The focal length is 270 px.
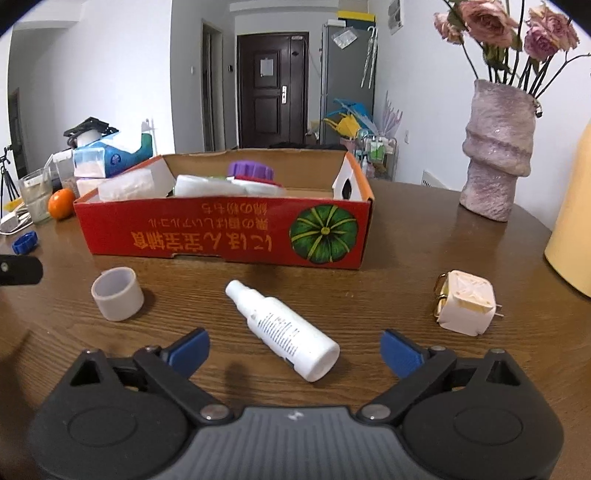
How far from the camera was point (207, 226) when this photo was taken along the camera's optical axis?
0.796ft

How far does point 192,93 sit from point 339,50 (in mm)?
1691

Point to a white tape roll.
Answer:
[117, 294]

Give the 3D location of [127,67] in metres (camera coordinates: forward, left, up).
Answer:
(1.820, 1.722, 2.030)

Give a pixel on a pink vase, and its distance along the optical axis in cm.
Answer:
(495, 163), 33.5 cm

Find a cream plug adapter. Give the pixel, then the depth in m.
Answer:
(465, 308), 0.177 m

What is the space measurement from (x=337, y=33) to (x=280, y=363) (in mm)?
3089

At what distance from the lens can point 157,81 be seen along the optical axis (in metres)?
1.966

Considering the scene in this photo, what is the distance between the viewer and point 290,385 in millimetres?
159

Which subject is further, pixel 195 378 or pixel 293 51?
pixel 293 51

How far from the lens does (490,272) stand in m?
0.261

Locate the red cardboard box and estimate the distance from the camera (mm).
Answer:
[222,240], 250 mm

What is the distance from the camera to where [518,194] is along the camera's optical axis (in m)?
0.581

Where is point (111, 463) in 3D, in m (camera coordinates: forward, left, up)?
(0.033, 0.035, -0.037)

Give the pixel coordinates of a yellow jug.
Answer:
[573, 236]

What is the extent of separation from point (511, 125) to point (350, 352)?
0.427m

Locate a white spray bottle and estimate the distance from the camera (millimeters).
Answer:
[284,332], 161 millimeters

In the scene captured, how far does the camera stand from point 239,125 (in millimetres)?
4204

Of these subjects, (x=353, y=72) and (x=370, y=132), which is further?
(x=353, y=72)

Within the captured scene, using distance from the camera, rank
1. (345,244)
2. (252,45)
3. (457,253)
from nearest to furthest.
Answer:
(345,244)
(457,253)
(252,45)

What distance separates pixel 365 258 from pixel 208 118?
3745 millimetres

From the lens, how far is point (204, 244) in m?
0.255

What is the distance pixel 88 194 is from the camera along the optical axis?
0.847ft
